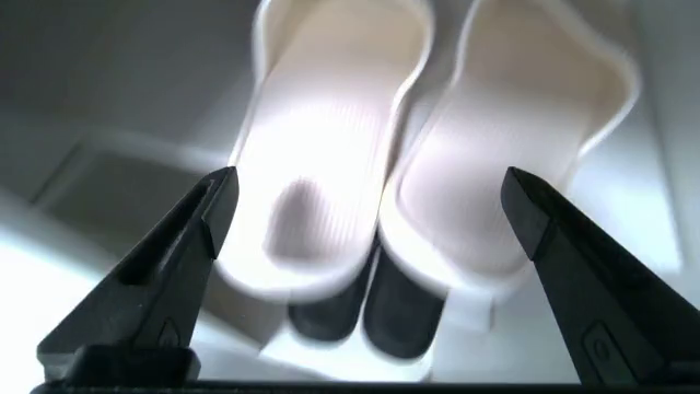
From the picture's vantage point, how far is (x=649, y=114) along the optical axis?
0.24 metres

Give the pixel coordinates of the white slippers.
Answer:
(327, 142)

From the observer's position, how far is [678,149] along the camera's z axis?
226 millimetres

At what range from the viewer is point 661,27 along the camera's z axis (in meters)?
0.23

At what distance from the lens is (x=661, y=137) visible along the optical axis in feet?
0.77

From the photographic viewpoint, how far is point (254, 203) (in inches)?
6.69

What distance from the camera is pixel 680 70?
0.23 metres

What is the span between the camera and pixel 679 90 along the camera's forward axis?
0.23 metres
